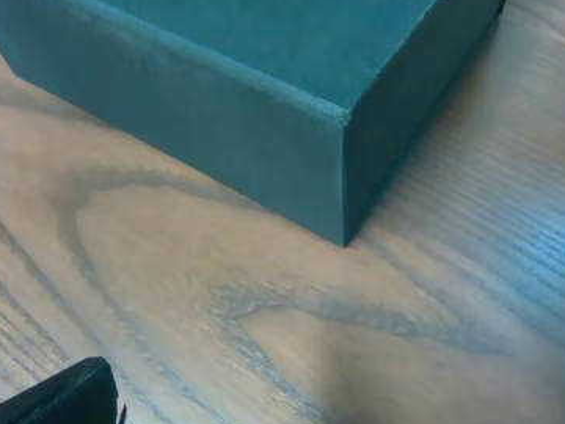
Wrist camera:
Which is farther from the spot the photo was taken from, point 80,164 or point 333,211?
(A) point 80,164
(B) point 333,211
Answer:
A
How much distance lies between point 297,368 and point 400,25, point to point?
(A) 0.059 m
(B) 0.087 m
(C) 0.127 m
(D) 0.040 m
Answer:
C
Tell me how far it is between point 338,160 and point 375,173.
(A) 0.043 m
(B) 0.091 m
(C) 0.020 m
Answer:
A
